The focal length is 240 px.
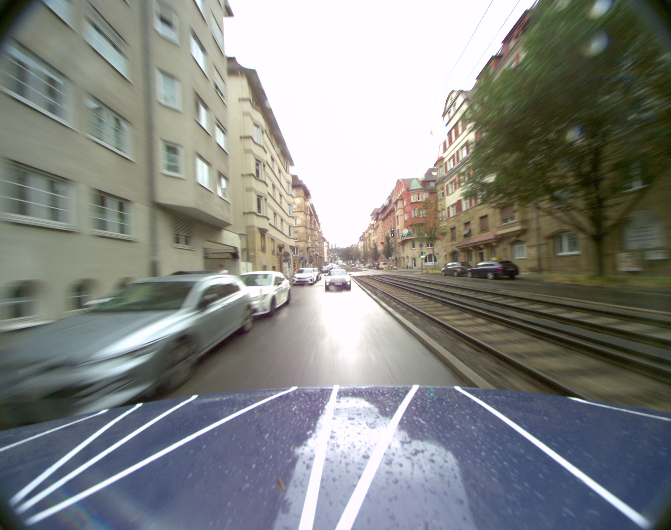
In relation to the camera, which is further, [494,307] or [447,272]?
[447,272]

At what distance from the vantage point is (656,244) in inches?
481

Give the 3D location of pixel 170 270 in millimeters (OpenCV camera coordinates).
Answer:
(-6712, 104, 9495)

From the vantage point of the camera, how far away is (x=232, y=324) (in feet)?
15.9

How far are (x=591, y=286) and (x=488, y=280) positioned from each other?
739 cm

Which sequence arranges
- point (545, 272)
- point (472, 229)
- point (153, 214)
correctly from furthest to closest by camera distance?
point (472, 229)
point (545, 272)
point (153, 214)

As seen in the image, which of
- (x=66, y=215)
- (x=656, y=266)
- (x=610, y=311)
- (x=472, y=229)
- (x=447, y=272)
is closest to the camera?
(x=66, y=215)

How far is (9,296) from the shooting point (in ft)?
16.5

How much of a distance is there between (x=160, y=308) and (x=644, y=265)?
21333 mm

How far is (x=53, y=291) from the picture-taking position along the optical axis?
5595mm

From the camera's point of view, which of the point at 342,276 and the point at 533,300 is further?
the point at 342,276

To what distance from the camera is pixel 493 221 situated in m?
24.3

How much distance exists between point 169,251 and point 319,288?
33.3 ft

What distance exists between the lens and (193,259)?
11.0 metres

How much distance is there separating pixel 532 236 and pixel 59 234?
26.9m

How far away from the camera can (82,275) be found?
246 inches

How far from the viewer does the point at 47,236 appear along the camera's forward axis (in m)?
5.52

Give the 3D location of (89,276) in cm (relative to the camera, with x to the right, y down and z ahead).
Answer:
(-672, 25, 639)

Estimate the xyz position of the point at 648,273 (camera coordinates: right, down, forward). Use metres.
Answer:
(16.36, 0.31, 12.37)

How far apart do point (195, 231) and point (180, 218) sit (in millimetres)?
1051

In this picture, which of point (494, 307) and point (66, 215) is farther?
point (494, 307)

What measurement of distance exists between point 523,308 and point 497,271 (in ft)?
35.0

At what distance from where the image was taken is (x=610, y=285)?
10848 millimetres
